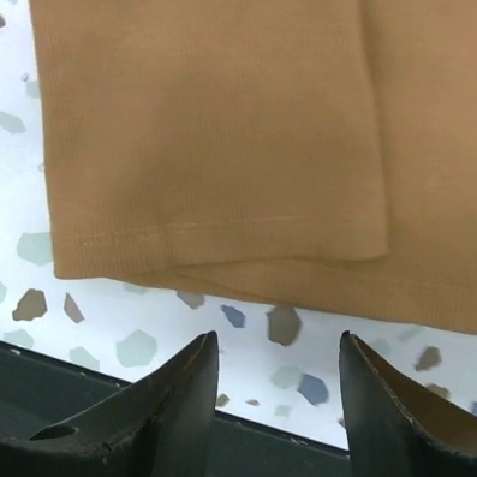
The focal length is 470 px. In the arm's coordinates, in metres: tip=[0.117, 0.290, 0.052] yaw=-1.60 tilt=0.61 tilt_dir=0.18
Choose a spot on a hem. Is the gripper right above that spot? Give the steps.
Hem: at (225, 234)
Going straight down, the gripper lands at: (294, 306)
Gap right in the picture ~ -0.025 m
Gap up in the picture ~ 0.029 m
Picture right, in the arm's axes = (cos(yaw), sin(yaw)) = (cos(-1.60), sin(-1.60)) = (-0.029, -1.000)
Picture up, in the arm's axes = (-sin(yaw), cos(yaw)) = (1.000, -0.029)
Move = gap right * picture right + gap up * picture up = -0.025 * (-0.029, -1.000) + 0.029 * (1.000, -0.029) = (0.030, 0.024) m
Target = tip + move = (0.117, 0.290) + (0.030, 0.024) = (0.147, 0.314) m
Length of the move = sqrt(0.030**2 + 0.024**2) = 0.038 m
Lined up (within 0.02 m)? 0.038 >= 0.02, so no
